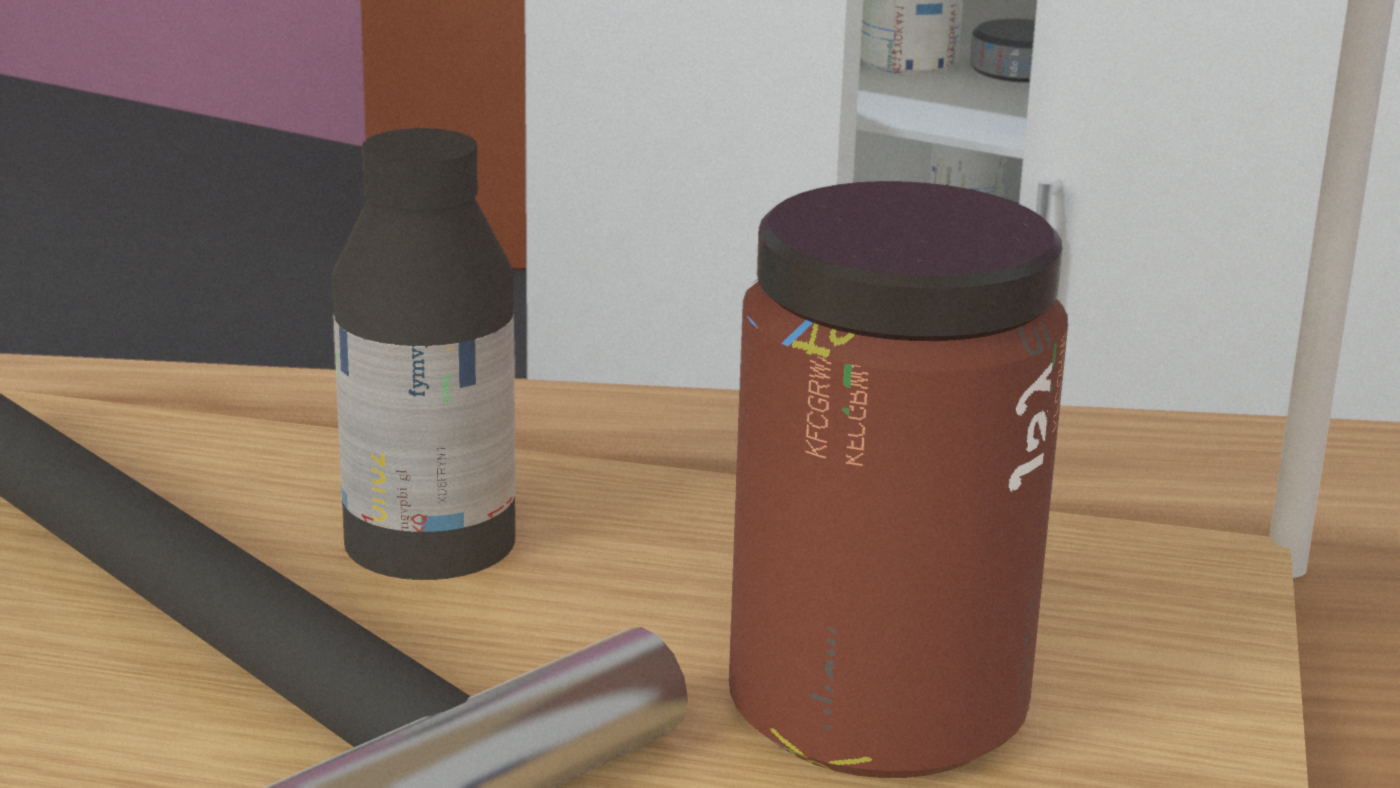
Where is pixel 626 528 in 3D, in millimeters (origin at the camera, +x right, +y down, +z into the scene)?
(-21, 39, 635)

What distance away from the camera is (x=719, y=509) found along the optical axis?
64.8cm

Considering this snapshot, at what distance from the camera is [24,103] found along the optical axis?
335.4 cm

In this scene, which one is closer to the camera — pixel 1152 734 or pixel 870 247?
pixel 870 247

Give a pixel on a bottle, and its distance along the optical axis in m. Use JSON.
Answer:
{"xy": [425, 365], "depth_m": 0.578}

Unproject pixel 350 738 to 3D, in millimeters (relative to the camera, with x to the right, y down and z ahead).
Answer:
(-81, 80, 512)

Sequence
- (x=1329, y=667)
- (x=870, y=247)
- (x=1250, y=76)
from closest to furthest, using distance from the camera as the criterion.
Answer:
1. (x=870, y=247)
2. (x=1329, y=667)
3. (x=1250, y=76)

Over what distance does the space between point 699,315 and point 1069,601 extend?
108.5 centimetres

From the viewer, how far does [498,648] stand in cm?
57.1

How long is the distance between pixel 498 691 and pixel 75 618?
142 millimetres

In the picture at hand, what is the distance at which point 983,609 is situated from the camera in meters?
0.50

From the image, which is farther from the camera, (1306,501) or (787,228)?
(1306,501)

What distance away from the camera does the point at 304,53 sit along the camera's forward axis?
3.19 meters

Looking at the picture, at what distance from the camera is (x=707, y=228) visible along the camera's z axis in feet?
5.38

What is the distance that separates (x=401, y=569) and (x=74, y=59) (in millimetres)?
3003

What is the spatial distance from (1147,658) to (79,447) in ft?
0.98

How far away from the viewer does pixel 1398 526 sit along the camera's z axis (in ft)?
2.21

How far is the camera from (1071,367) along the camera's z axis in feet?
5.52
